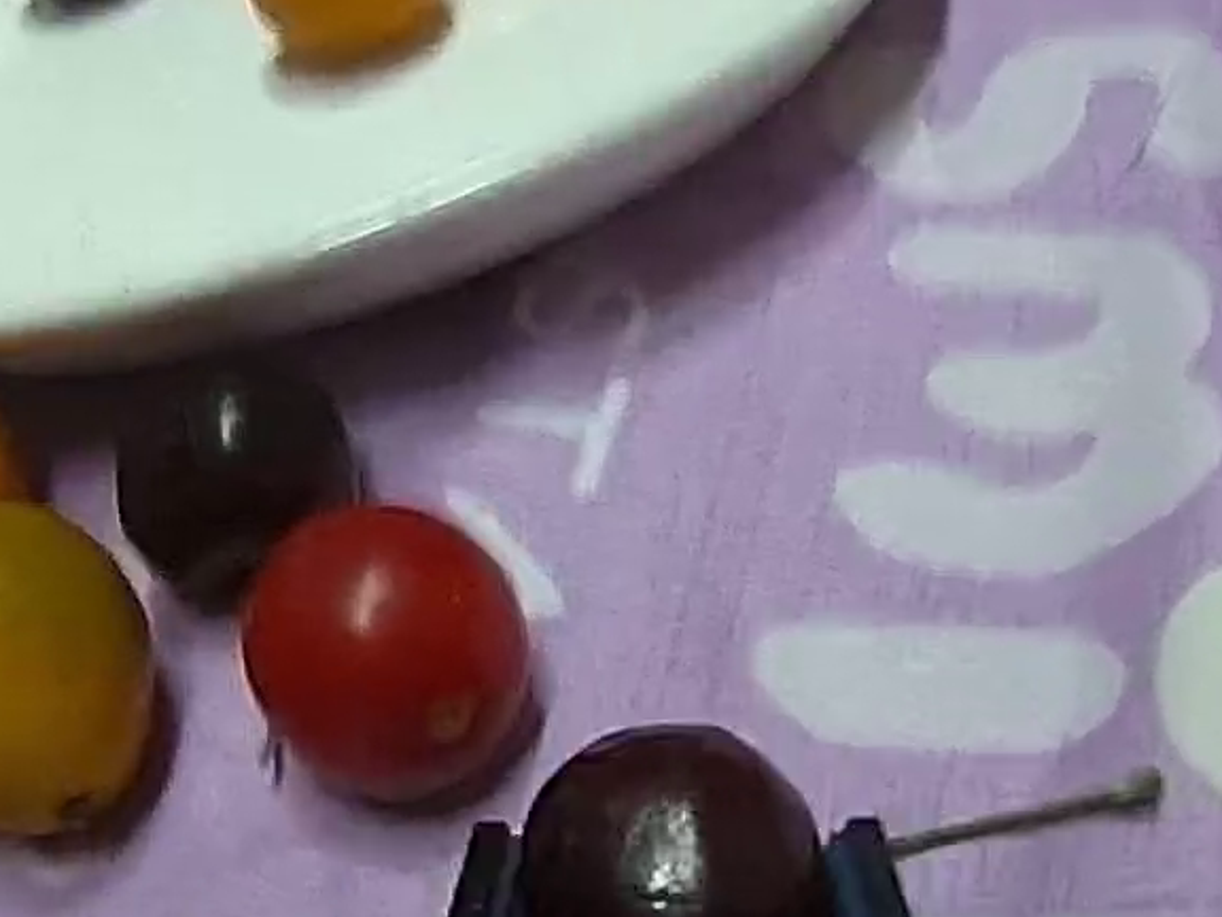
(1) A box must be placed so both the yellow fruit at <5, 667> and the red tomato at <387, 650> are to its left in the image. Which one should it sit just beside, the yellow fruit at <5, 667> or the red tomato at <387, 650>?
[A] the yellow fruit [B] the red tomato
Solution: B
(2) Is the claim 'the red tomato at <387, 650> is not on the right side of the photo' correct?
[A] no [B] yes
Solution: B
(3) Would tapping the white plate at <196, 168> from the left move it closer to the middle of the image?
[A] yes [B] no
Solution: A
